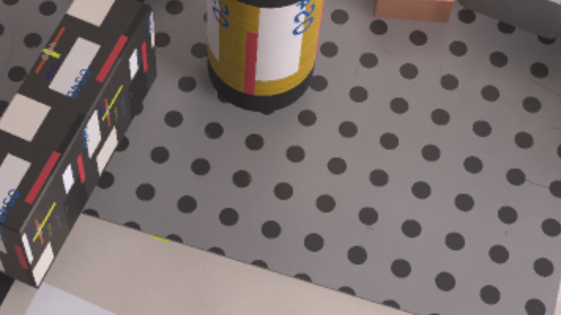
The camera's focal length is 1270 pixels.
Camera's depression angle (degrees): 63
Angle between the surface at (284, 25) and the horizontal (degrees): 90
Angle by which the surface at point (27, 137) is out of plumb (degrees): 90
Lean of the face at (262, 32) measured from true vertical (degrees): 0
